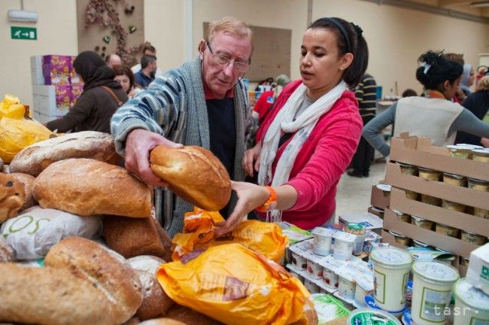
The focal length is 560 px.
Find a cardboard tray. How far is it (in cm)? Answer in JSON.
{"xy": [436, 214], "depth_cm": 187.2}
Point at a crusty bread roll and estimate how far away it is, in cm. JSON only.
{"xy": [92, 189], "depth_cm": 132.6}
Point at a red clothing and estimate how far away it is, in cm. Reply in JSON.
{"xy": [320, 159], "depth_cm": 179.5}
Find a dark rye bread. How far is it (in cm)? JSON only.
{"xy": [64, 151], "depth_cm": 151.1}
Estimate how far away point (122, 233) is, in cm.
137.8
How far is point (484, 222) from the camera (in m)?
1.751
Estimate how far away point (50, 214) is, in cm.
132.2
